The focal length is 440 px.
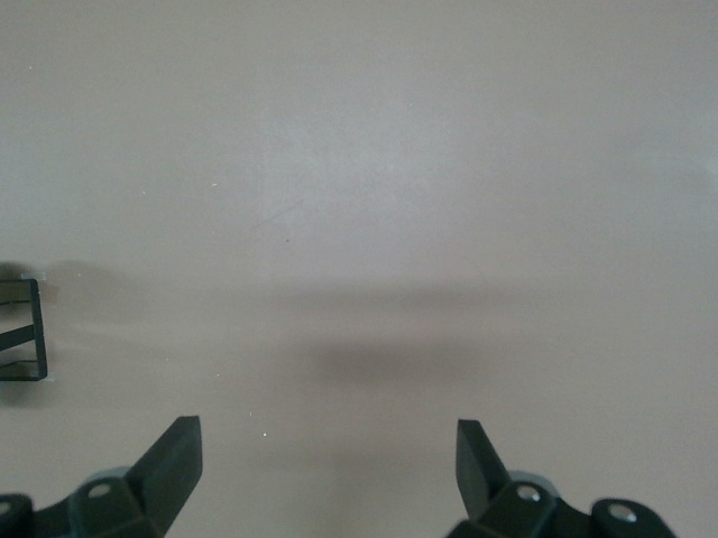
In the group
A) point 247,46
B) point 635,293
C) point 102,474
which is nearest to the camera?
point 247,46

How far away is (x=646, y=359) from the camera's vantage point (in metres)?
0.55

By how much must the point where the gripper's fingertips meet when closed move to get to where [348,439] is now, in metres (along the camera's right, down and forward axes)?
(-0.007, 0.163, 0.407)

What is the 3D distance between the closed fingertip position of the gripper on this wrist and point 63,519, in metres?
0.09

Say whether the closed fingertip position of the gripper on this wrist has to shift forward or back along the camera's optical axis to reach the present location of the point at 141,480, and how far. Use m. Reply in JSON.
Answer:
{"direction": "back", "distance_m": 0.050}

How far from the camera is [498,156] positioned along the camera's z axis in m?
0.52

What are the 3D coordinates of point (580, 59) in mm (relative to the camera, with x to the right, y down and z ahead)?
(259, -250, 509)

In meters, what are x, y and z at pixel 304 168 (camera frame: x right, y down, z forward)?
(-0.069, -0.124, 0.527)

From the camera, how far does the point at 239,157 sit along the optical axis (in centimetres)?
52.6

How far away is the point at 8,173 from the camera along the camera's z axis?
53.0cm

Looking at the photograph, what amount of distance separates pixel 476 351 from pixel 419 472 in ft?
0.59

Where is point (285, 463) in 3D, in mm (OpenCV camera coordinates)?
(-102, 257, 575)

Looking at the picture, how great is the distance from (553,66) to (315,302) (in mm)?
402

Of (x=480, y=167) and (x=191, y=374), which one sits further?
(x=191, y=374)

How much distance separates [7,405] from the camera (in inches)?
22.33

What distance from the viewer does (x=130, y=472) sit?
117 millimetres

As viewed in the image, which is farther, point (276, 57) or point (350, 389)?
point (350, 389)

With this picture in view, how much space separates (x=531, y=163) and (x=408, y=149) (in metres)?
0.15

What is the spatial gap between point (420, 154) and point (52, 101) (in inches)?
17.65

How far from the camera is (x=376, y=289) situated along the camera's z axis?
545 millimetres

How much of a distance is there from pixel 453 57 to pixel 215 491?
24.94 inches

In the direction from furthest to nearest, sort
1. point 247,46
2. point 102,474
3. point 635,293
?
1. point 102,474
2. point 635,293
3. point 247,46

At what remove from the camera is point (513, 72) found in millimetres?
511

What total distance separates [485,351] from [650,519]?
18.59 inches

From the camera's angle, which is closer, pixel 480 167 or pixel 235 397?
pixel 480 167

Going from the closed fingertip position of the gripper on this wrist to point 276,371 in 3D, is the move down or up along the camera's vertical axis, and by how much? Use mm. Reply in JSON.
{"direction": "down", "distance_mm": 70}

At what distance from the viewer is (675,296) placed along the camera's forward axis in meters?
0.54
